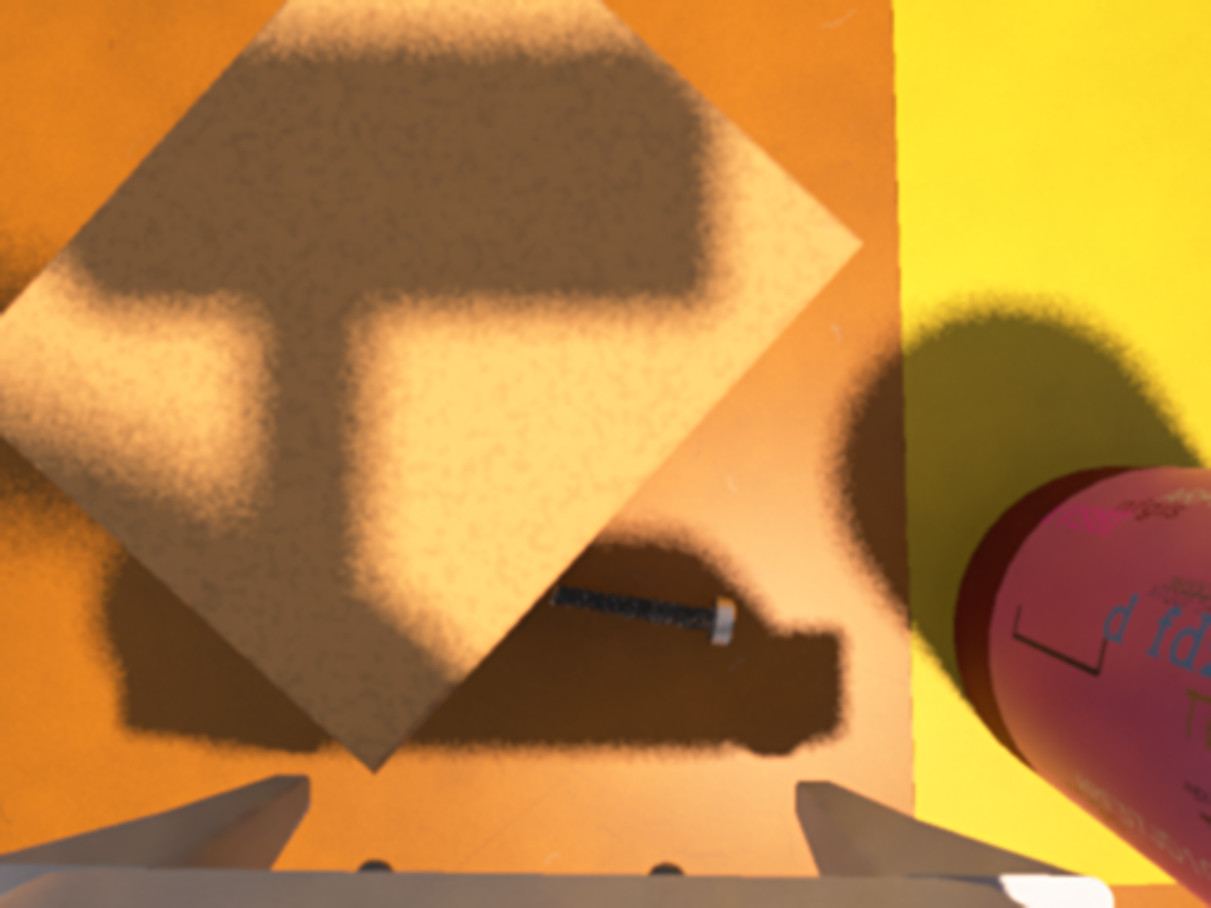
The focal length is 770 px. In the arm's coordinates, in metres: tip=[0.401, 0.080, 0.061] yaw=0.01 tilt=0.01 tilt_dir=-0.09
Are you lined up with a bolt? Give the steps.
Bolt: pixel (656, 611)
Going straight down, the gripper lands at: (557, 759)
Error right in the picture ~ 0.019 m
Error up in the picture ~ 0.032 m
Picture right, in the arm's axes = (cos(yaw), sin(yaw)) = (cos(0.01), sin(0.01)) = (1.000, 0.010)
Picture up, in the arm's axes = (-sin(yaw), cos(yaw)) = (-0.010, 1.000)
Move = error right * picture right + error up * picture up = 0.019 * (1.000, 0.010) + 0.032 * (-0.010, 1.000) = (0.019, 0.032) m
Target = tip + move = (0.401, 0.080) + (0.019, 0.032) = (0.420, 0.112) m
Distance to move = sqrt(0.019**2 + 0.032**2) = 0.037 m
Lined up (within 0.02 m)? 0.037 >= 0.02, so no
